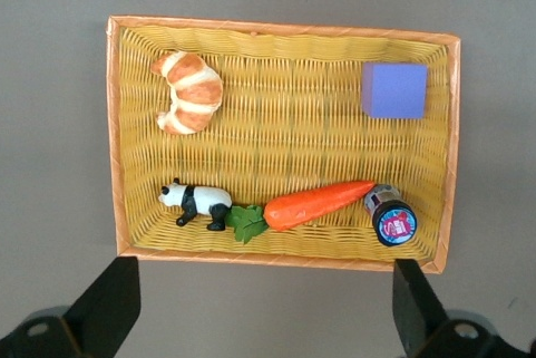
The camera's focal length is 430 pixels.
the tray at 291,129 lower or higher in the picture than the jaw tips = higher
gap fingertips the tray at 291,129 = 39.0 cm
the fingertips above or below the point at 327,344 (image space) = above
